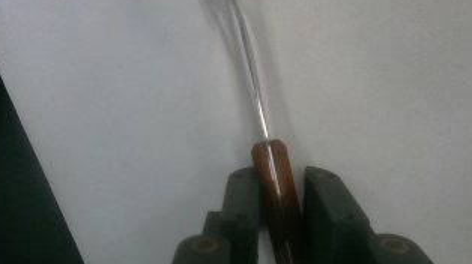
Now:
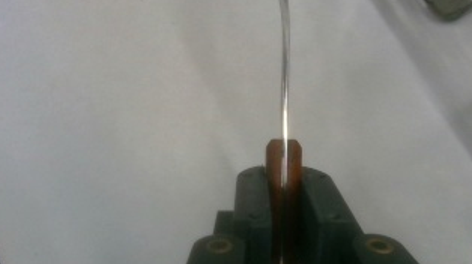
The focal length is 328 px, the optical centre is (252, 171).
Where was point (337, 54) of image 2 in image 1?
out of view
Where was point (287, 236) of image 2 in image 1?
on the gripper
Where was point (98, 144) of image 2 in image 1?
[184, 45]
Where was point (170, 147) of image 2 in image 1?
[286, 64]
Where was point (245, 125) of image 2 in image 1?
[399, 46]
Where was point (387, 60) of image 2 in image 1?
out of view
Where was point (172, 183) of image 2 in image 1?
[282, 117]
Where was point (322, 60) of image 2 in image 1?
out of view
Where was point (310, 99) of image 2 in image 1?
out of view
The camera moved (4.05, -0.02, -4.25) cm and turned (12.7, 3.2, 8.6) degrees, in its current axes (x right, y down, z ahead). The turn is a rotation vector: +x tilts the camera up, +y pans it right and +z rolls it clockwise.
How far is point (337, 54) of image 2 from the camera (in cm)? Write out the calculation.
Match in image 1: out of view, so can't triangulate
Depth ≈ 16.7 cm
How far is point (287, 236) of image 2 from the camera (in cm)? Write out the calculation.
Match in image 1: it moves with the camera, so can't triangulate
Depth ≈ 8.2 cm
